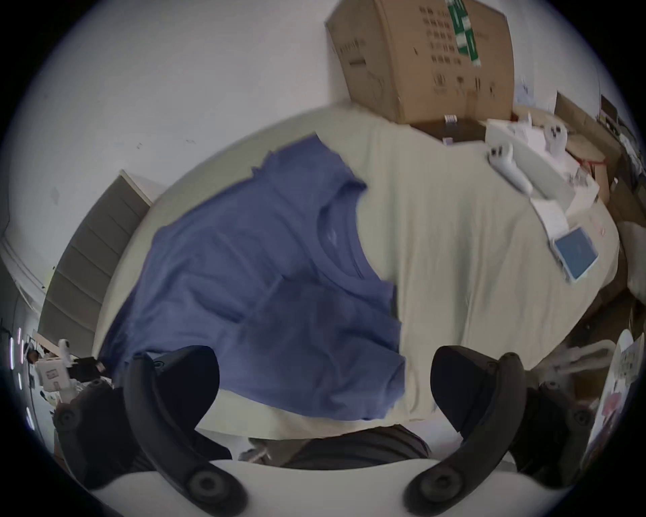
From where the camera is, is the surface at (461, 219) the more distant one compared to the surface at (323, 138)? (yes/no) no
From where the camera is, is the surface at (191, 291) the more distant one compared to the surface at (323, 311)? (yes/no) yes
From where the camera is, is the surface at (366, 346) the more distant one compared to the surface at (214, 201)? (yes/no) no
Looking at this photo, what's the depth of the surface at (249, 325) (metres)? 0.211
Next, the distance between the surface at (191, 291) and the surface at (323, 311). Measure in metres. 0.239
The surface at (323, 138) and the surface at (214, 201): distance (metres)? 0.348
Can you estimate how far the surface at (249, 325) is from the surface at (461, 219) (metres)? 0.308
